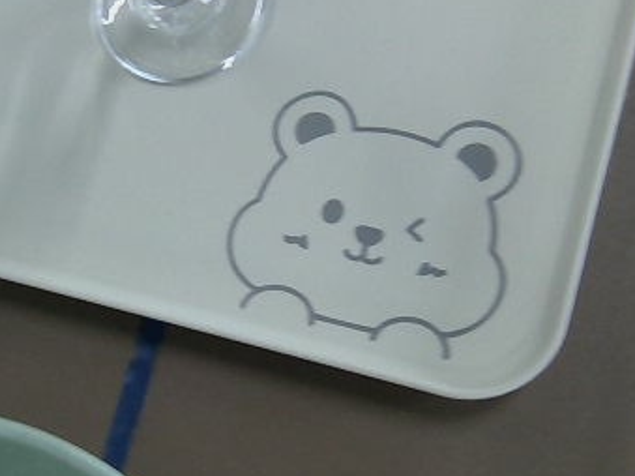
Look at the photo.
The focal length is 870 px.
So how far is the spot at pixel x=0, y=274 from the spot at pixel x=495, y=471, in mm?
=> 198
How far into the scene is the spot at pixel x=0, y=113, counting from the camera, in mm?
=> 352
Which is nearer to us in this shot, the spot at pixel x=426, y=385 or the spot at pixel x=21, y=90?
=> spot at pixel x=426, y=385
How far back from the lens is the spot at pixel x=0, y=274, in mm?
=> 325
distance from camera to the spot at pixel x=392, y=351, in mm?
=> 318
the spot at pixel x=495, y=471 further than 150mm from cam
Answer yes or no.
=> yes
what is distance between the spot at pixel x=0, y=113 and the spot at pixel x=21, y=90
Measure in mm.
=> 13
